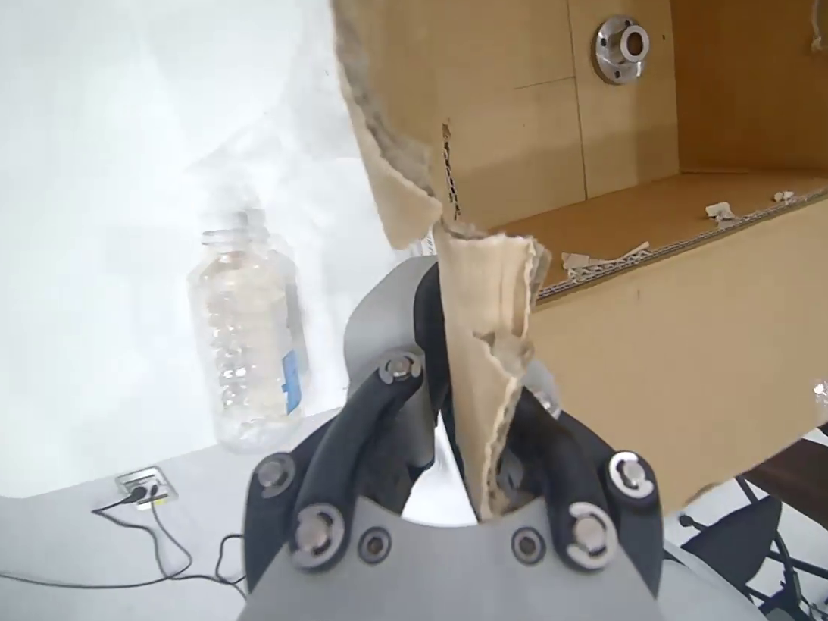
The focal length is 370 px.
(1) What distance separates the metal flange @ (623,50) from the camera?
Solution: Estimated at 305 mm.
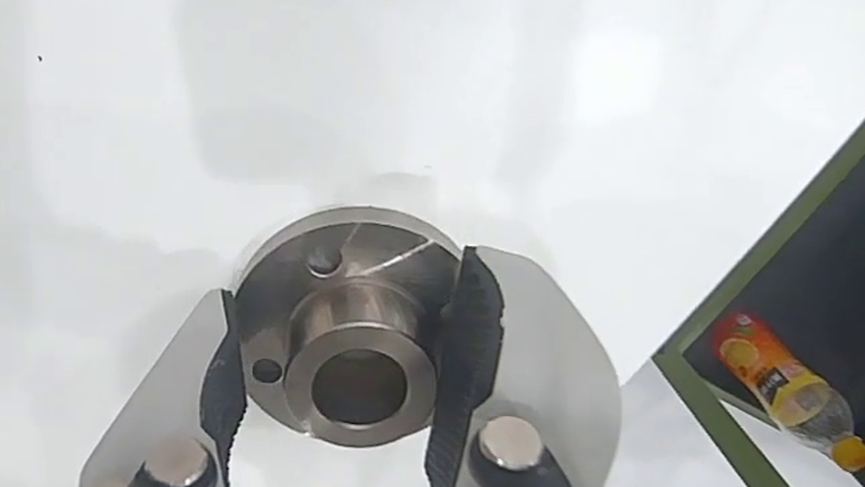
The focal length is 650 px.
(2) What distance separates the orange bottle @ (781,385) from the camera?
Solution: Estimated at 653 mm.
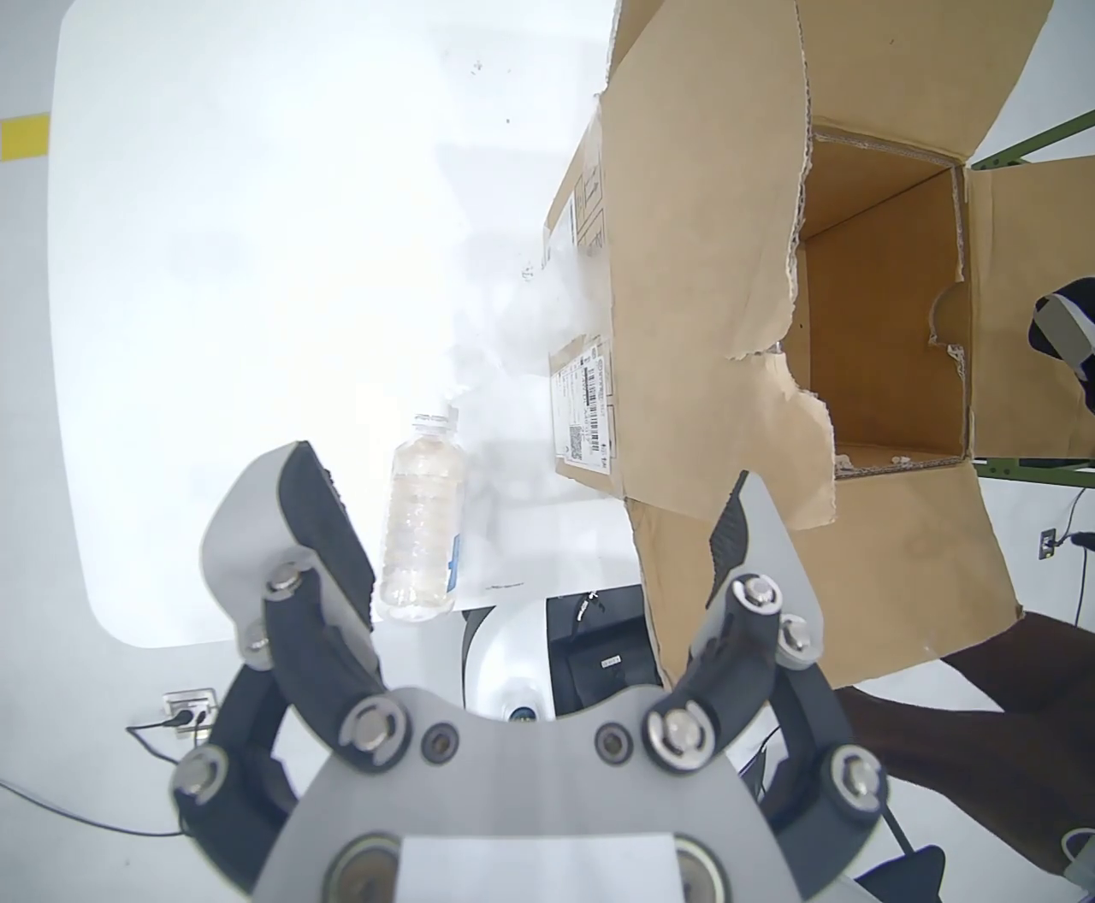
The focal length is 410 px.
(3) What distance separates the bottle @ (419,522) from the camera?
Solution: Estimated at 330 mm.
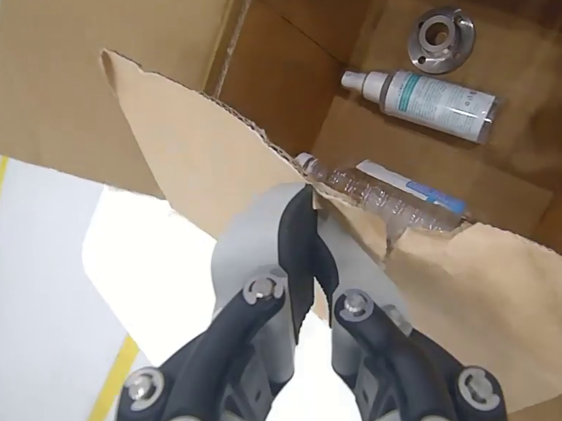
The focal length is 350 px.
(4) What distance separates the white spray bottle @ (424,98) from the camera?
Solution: Estimated at 280 mm.
